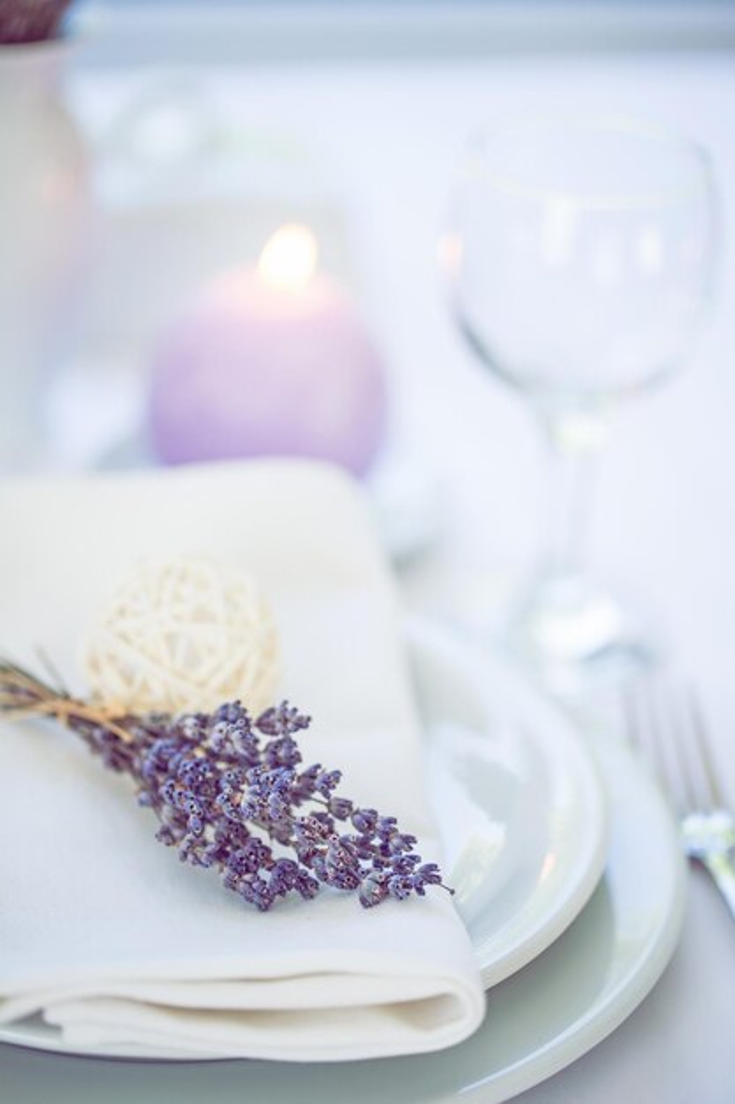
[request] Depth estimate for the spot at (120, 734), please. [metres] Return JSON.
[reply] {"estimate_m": 0.602}
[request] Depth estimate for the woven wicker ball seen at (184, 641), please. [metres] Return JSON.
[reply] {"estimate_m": 0.612}
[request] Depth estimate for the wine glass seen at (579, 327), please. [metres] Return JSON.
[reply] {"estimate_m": 0.740}
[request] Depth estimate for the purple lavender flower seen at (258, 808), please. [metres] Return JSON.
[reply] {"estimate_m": 0.540}
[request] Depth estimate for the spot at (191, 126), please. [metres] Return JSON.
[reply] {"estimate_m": 1.073}
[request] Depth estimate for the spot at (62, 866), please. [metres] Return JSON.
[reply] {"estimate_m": 0.557}
